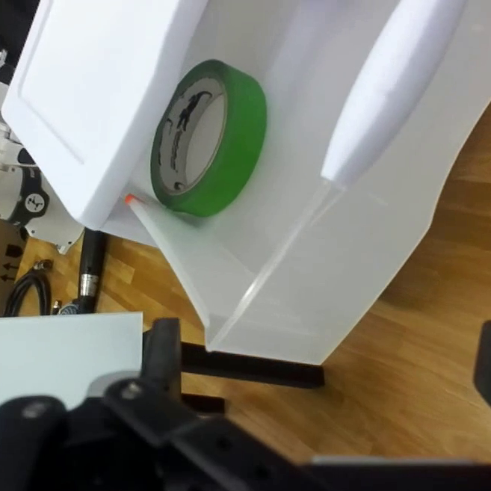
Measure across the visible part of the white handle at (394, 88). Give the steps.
Real size ≈ 2.4 cm
Edges: (360, 71), (418, 101)
Apparent size = sqrt((418 - 360)^2 + (101 - 71)^2) = 65 px
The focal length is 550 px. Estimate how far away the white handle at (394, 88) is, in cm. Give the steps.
Depth = focal length * real size / apparent size = 550 * 2.4 / 65 = 20.3 cm
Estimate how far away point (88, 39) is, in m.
0.421
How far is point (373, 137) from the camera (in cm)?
19.8
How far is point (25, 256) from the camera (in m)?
1.499
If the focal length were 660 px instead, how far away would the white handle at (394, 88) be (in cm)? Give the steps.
Depth = focal length * real size / apparent size = 660 * 2.4 / 65 = 24.4 cm
